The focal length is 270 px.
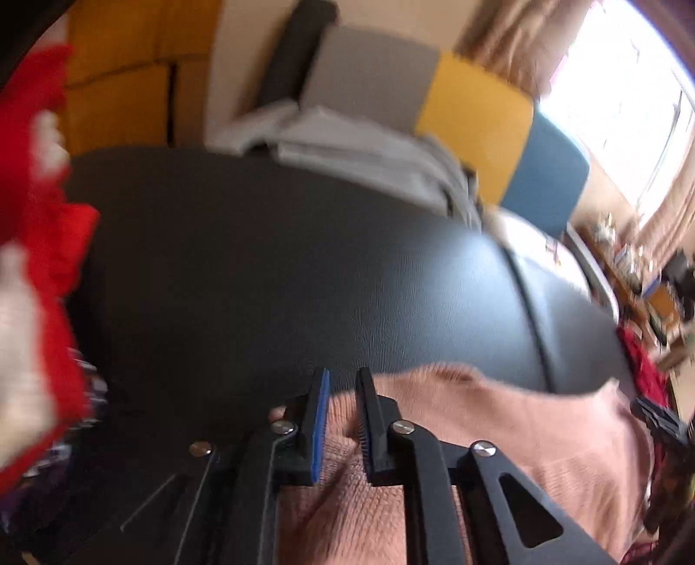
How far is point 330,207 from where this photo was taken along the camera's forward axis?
11.76 inches

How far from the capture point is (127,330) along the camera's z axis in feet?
0.488

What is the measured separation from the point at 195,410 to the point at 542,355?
34.8 cm

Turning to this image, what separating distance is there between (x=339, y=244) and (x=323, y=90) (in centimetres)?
70.6

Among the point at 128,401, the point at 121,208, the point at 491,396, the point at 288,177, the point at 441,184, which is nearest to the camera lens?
the point at 128,401

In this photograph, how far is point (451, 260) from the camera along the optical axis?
0.989 feet

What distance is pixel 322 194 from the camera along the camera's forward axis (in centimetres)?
31.1

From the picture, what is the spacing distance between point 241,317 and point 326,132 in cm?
56.2

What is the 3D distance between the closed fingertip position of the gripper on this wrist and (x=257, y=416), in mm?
65

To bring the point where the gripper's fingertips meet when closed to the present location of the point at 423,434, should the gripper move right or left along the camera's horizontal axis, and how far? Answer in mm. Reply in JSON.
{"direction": "right", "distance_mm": 25}

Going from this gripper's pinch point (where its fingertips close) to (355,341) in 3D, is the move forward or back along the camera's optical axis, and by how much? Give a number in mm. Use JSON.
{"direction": "forward", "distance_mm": 69}

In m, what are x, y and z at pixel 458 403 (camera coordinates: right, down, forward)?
(0.079, 0.068, 0.158)

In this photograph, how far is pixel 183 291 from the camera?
0.184m

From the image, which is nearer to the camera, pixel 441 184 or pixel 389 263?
pixel 389 263

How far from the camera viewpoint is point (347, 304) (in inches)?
8.61

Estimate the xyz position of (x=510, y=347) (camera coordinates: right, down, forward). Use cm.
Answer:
(17.8, 4.9, 24.0)

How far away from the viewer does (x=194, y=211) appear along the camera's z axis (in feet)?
0.783

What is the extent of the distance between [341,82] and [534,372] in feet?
2.849

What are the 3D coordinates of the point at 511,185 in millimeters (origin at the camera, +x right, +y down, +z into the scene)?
(589, -404, 730)

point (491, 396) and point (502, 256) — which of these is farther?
point (502, 256)

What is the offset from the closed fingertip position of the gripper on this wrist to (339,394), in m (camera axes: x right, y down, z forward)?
(-0.001, 0.026, 0.035)

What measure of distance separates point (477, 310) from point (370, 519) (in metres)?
0.230

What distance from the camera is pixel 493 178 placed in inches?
28.69

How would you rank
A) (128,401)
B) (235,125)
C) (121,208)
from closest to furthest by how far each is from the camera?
(128,401), (121,208), (235,125)

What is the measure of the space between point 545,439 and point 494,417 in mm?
66

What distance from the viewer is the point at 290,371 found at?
17.1 centimetres

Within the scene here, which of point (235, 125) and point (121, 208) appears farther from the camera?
point (235, 125)
